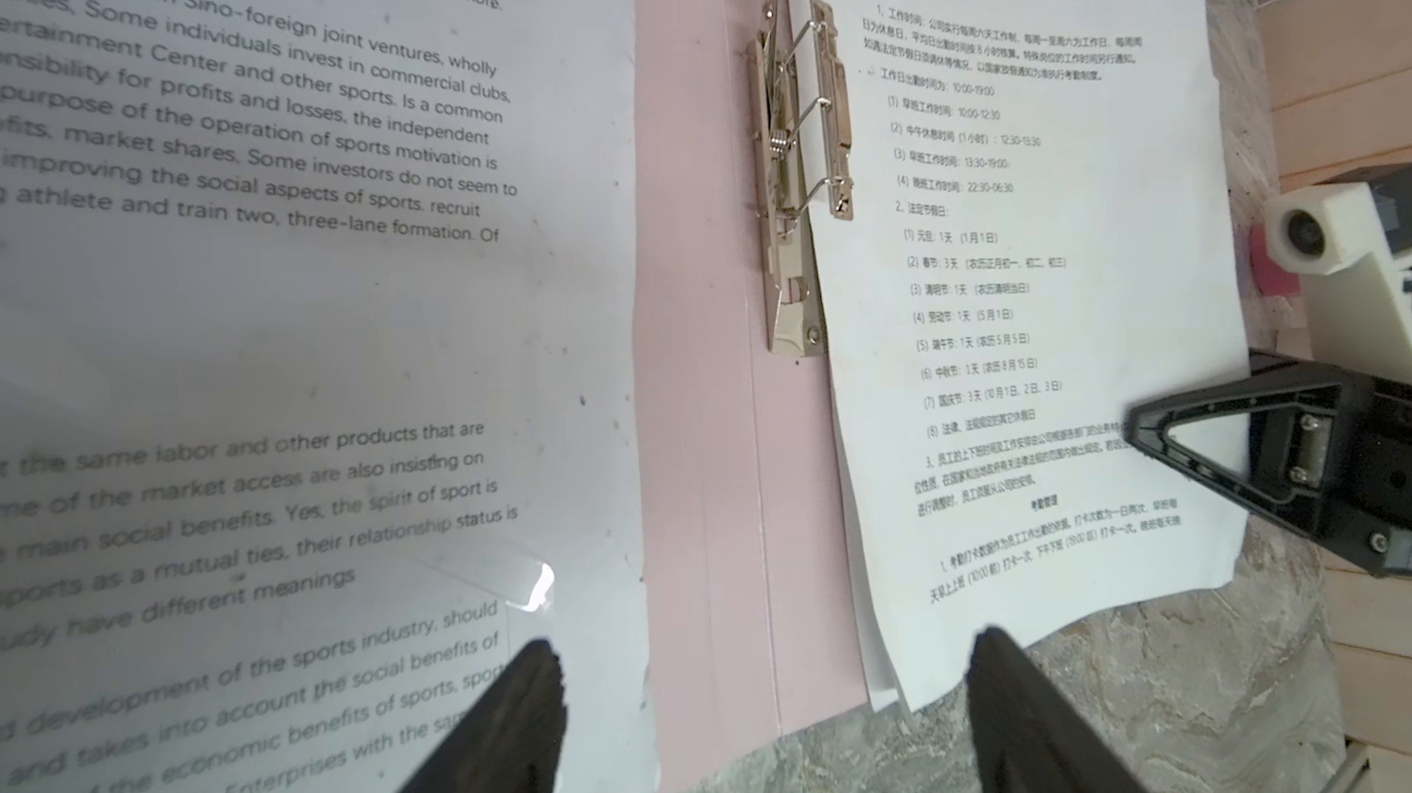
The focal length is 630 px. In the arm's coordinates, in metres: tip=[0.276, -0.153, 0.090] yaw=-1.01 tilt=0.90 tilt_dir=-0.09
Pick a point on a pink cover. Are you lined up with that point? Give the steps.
Pink cover: pixel (748, 581)
Spot straight below the gripper: (566, 586)
Error right in the picture ≈ 0.056 m
Error up in the picture ≈ -0.005 m
Picture right, in the arm's axes = (cos(yaw), sin(yaw)) = (cos(-1.01), sin(-1.01)) = (0.532, -0.847)
Picture up, in the arm's axes = (-sin(yaw), cos(yaw)) = (0.847, 0.532)
Move = error right · picture right + error up · picture up = 0.056 · (0.532, -0.847) + (-0.005) · (0.847, 0.532) = (0.026, -0.050) m
Goal = tip + move = (0.276, -0.153) + (0.026, -0.050) = (0.302, -0.203) m
Length of the move = √(0.026² + (-0.050)²) = 0.056 m
Lined up (within 0.02 m)? 0.056 ≥ 0.02, so no
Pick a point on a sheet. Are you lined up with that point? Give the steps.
Sheet: pixel (1029, 292)
Spot straight below the gripper: (566, 586)
Error right in the picture ≈ 0.190 m
Error up in the picture ≈ 0.091 m
Picture right, in the arm's axes = (cos(yaw), sin(yaw)) = (cos(-1.01), sin(-1.01)) = (0.532, -0.847)
Picture up, in the arm's axes = (-sin(yaw), cos(yaw)) = (0.847, 0.532)
Move = error right · picture right + error up · picture up = 0.190 · (0.532, -0.847) + 0.091 · (0.847, 0.532) = (0.178, -0.113) m
Goal = tip + move = (0.276, -0.153) + (0.178, -0.113) = (0.454, -0.266) m
Length of the move = √(0.178² + (-0.113)²) = 0.211 m
Lined up (within 0.02 m)? 0.211 ≥ 0.02, so no
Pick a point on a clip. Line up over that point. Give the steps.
Clip: pixel (785, 77)
Spot straight below the gripper: (566, 586)
Error right in the picture ≈ 0.060 m
Error up in the picture ≈ 0.142 m
Picture right, in the arm's axes = (cos(yaw), sin(yaw)) = (cos(-1.01), sin(-1.01)) = (0.532, -0.847)
Picture up, in the arm's axes = (-sin(yaw), cos(yaw)) = (0.847, 0.532)
Move = error right · picture right + error up · picture up = 0.060 · (0.532, -0.847) + 0.142 · (0.847, 0.532) = (0.152, 0.025) m
Goal = tip + move = (0.276, -0.153) + (0.152, 0.025) = (0.428, -0.128) m
Length of the move = √(0.152² + 0.025²) = 0.154 m
Lined up before moving (within 0.02 m)? 0.154 ≥ 0.02, so no
